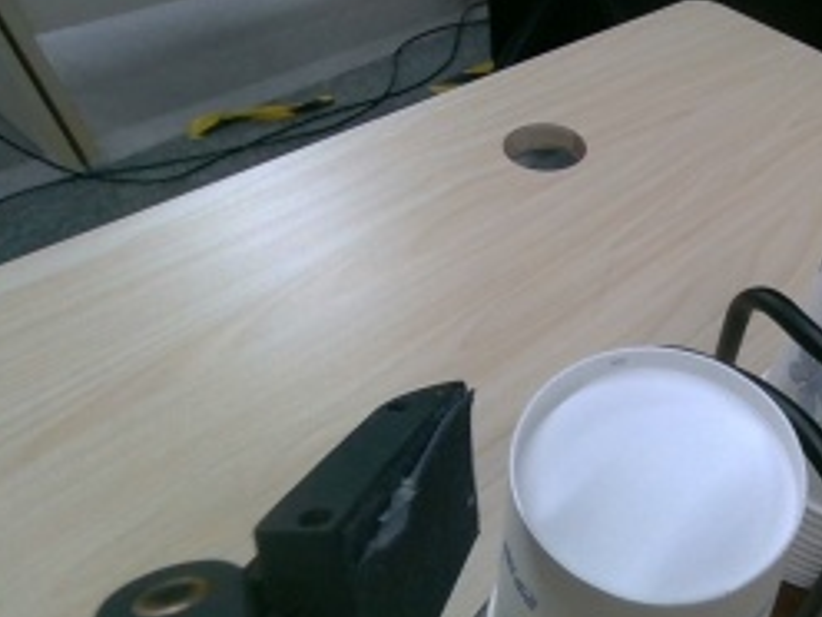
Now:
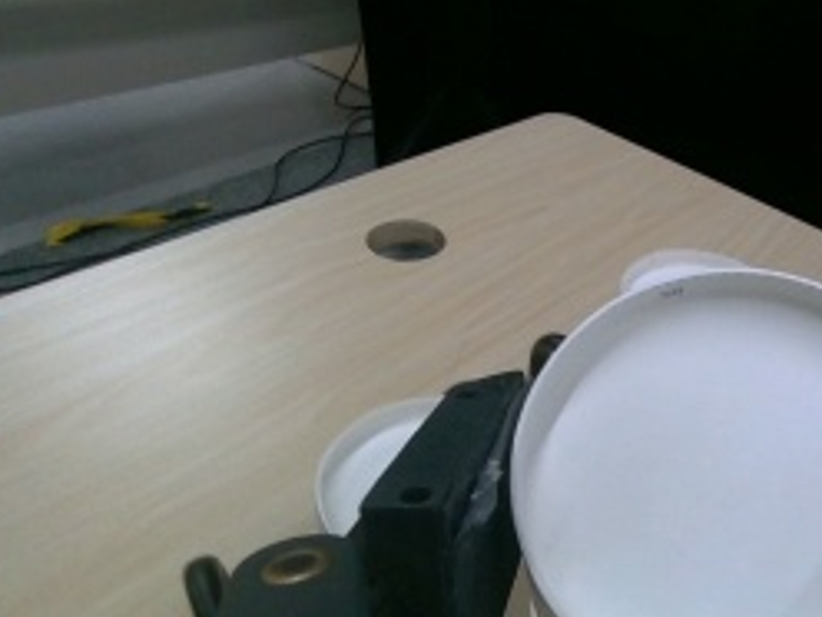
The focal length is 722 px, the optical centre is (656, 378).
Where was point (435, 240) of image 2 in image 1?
[574, 147]
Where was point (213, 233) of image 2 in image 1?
[349, 138]
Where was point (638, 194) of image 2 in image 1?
[793, 93]
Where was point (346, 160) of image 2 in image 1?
[462, 51]
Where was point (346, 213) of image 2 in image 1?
[480, 116]
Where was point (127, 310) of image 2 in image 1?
[270, 221]
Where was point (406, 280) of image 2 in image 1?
[546, 192]
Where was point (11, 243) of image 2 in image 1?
[158, 137]
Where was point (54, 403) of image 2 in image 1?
[208, 320]
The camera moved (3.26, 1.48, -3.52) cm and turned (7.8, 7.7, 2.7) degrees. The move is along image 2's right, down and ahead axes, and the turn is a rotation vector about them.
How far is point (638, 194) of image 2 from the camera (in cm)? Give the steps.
Same point in image 1: (793, 93)
Lens distortion: small
Without the rotation = (793, 93) rotated by (-7.8, -7.7, -2.7) degrees = (680, 201)
Parallax in x = 680 - 638 = 42 px
Pixels from centre = 680 - 656 = 24 px
Depth = (focal length × move right - pixels from centre × move ahead) / parallax = (722 × 3.26 - 24 × (-3.52)) / 42 = (2353.72 - (-84.48)) / 42 = 2438.2 / 42 = 58.1 cm
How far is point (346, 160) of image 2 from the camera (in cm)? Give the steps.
Same point in image 1: (462, 51)
Lens distortion: small
Without the rotation = (462, 51) rotated by (-7.8, -7.7, -2.7) degrees = (353, 163)
Parallax in x = 353 - 346 = 7 px, too small to triangulate
Estimated depth ≈ 181.0 cm
